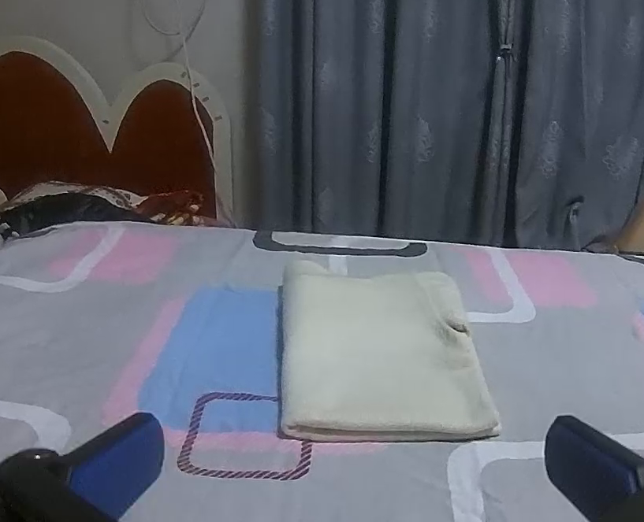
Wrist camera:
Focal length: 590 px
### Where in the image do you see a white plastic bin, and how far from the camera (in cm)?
not in frame

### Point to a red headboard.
(57, 126)

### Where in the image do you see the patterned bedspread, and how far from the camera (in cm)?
(569, 378), 53 centimetres

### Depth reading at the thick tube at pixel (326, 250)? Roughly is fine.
thick tube not visible

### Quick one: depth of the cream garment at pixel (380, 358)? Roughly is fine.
53 centimetres

